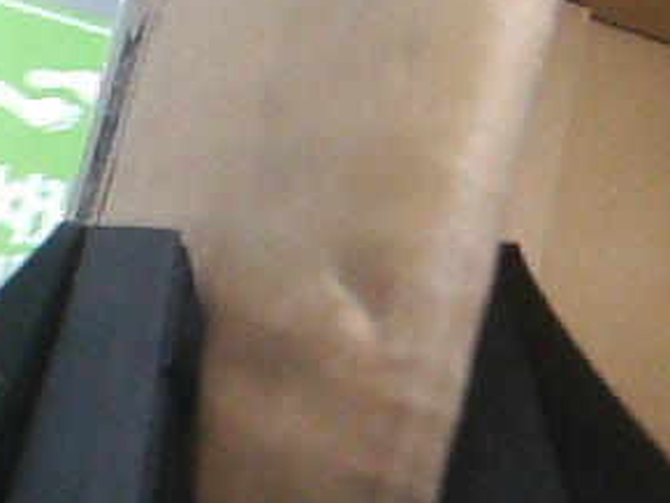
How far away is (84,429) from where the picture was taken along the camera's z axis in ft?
0.282

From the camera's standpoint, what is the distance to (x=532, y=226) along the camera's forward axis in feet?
1.184

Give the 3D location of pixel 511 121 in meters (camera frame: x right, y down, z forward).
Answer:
(0.012, -0.009, 0.081)

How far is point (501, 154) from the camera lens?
8.1 cm

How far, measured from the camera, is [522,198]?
0.361 metres

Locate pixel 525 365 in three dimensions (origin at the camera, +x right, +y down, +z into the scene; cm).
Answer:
(1.5, 0.9, 9.2)

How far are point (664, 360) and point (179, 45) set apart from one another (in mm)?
241

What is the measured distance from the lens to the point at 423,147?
0.274ft

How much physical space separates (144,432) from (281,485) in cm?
1.1

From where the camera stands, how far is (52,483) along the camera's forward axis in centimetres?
8.2

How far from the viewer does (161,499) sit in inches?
3.33

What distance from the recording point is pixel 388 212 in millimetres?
85

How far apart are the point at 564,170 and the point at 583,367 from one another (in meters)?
0.281

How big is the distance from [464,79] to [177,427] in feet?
0.117

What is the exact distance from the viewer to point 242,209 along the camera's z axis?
0.359ft

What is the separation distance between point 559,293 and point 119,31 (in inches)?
6.14

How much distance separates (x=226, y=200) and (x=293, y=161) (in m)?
0.016

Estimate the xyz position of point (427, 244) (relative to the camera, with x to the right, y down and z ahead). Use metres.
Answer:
(0.006, -0.001, 0.081)

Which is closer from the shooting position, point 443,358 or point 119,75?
point 443,358

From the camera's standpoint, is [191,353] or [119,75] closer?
[191,353]

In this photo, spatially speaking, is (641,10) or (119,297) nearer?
(119,297)
